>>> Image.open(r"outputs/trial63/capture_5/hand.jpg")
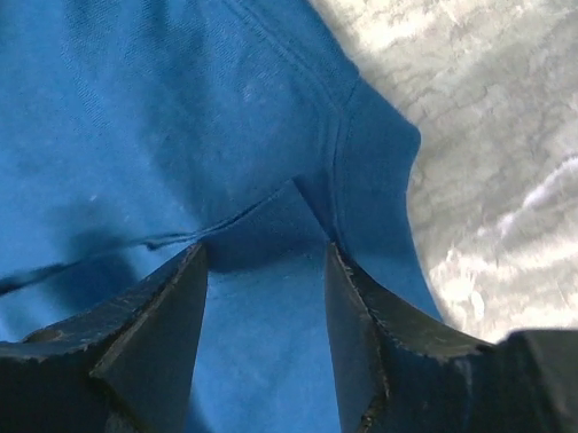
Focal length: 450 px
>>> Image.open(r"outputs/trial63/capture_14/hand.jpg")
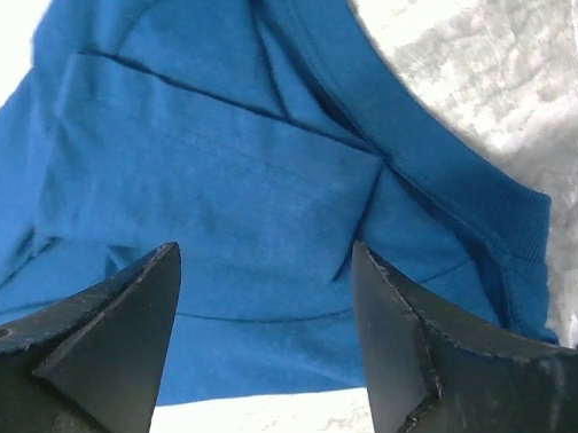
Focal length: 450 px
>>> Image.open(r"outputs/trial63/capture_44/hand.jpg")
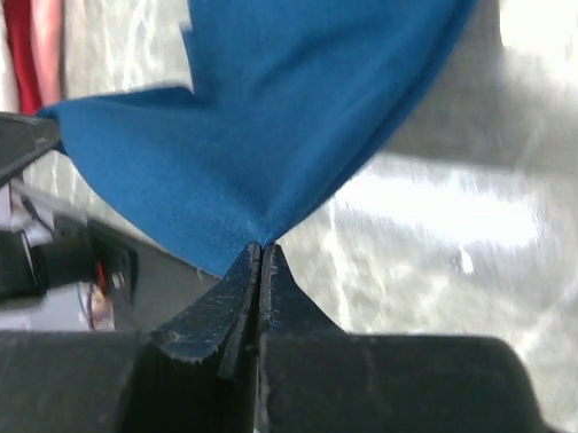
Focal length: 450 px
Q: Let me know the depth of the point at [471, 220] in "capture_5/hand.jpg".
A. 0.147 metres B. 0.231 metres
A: A
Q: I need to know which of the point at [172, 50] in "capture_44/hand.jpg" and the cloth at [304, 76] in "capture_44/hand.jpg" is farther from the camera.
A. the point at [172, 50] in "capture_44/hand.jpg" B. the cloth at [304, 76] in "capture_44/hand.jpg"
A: A
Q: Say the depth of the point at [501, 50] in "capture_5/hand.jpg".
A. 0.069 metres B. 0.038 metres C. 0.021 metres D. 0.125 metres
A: D
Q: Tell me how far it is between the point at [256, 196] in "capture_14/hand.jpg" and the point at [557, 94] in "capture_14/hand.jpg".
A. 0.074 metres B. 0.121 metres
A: B
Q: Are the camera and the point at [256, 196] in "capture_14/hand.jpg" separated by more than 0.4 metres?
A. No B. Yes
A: A
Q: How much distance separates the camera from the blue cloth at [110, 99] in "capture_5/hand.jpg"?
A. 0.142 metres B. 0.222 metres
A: A
